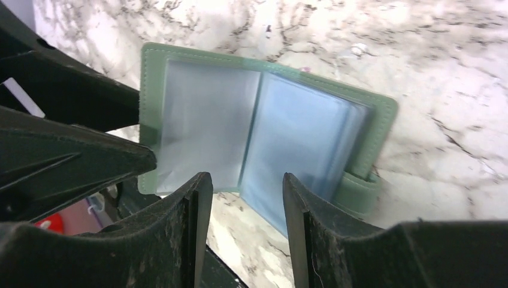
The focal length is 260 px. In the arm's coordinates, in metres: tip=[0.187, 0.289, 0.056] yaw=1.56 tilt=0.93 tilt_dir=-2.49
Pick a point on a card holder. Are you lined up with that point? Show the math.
Card holder: at (257, 138)
Spot straight below the gripper: (271, 169)
Error right in the picture ≈ -0.012 m
Error up in the picture ≈ 0.019 m
Picture right, in the arm's axes = (cos(yaw), sin(yaw)) = (cos(1.56), sin(1.56)) = (0.011, 1.000)
Picture up, in the arm's axes = (-sin(yaw), cos(yaw)) = (-1.000, 0.011)
Move = error right * picture right + error up * picture up = -0.012 * (0.011, 1.000) + 0.019 * (-1.000, 0.011) = (-0.019, -0.012) m
New position = tip + move = (0.187, 0.289) + (-0.019, -0.012) = (0.168, 0.277) m
Length of the move = sqrt((-0.019)^2 + (-0.012)^2) = 0.022 m
Lined up (within 0.02 m)? 0.022 >= 0.02, so no
